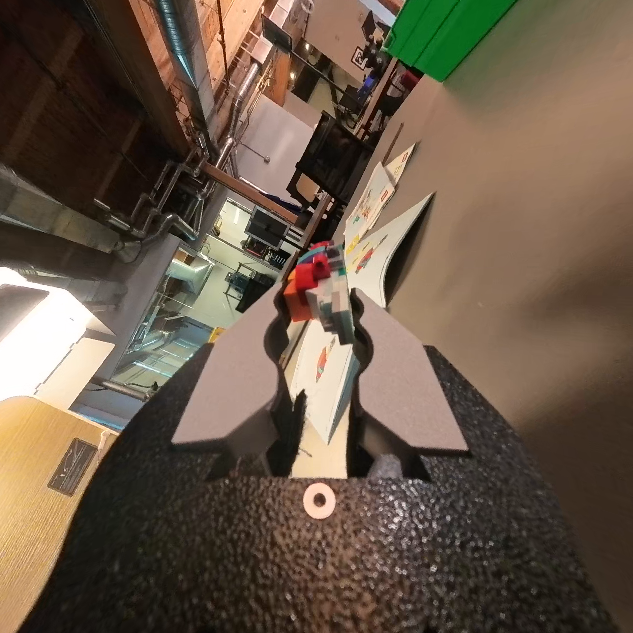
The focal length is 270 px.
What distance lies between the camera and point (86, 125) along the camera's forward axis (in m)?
3.143

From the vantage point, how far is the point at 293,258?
2.318m

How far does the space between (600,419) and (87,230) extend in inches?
164.18

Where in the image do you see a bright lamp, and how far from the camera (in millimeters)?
(44, 328), 473 millimeters

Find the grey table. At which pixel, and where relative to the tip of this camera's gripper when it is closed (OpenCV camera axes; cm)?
(513, 239), offset (10.5, -2.6, -1.0)

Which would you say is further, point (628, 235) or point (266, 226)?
point (266, 226)

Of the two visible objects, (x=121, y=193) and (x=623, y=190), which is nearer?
(x=623, y=190)

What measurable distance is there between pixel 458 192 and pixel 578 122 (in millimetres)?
80

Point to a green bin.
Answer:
(441, 31)

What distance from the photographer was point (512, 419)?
0.337 ft

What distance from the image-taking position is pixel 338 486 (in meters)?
0.052

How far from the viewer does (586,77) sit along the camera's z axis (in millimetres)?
147

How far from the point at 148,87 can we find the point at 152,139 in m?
1.414

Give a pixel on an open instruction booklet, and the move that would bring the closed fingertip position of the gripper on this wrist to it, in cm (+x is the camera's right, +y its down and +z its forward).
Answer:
[373, 267], offset (5.6, -3.4, 11.3)

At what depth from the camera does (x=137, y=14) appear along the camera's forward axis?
8.546ft

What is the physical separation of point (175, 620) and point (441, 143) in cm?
38.4

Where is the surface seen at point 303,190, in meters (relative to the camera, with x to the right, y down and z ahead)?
(-0.127, -1.227, 2.584)

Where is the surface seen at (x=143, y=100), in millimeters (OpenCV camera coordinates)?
(-2140, -2675, 3293)

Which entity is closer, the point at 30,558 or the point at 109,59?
the point at 30,558

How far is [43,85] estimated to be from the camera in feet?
7.323

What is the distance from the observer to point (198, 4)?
347.5 cm
